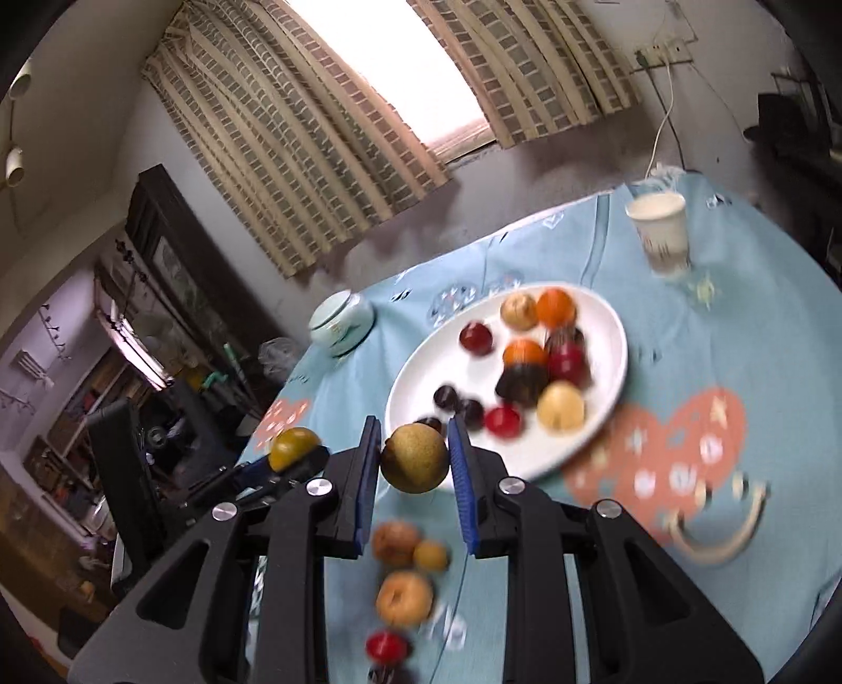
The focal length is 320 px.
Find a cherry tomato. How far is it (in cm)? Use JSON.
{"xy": [504, 421], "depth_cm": 25.5}
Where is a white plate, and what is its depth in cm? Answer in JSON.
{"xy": [440, 362], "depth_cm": 40.1}
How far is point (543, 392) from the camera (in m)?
0.25
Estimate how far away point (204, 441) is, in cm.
185.5
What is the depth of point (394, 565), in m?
0.22
